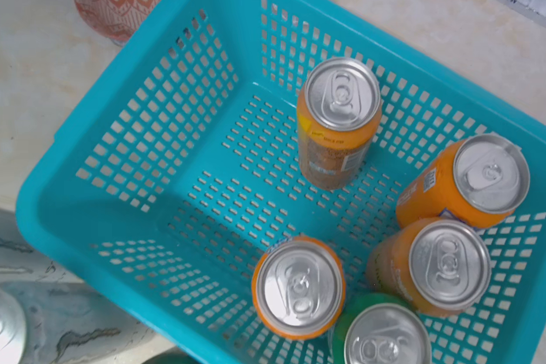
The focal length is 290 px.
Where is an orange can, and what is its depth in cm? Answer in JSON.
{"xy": [299, 274], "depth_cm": 18.7}
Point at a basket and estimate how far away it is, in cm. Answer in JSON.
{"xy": [165, 187], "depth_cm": 29.1}
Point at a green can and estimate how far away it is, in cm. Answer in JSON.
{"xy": [380, 343], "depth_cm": 18.2}
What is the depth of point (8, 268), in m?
0.21
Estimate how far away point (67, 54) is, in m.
0.34
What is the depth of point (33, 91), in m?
0.33
